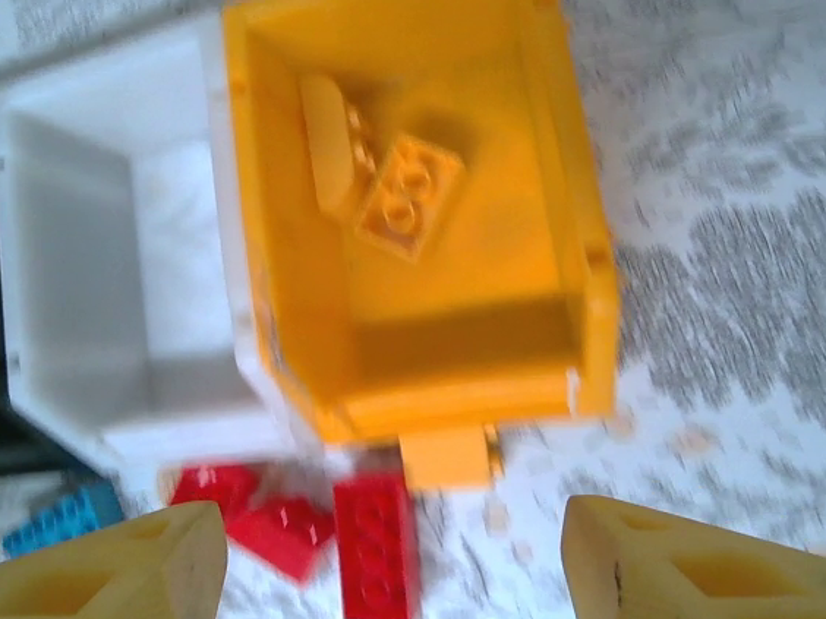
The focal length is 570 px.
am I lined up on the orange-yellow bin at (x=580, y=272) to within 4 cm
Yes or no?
no
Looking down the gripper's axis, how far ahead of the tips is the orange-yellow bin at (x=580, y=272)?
approximately 10.8 cm
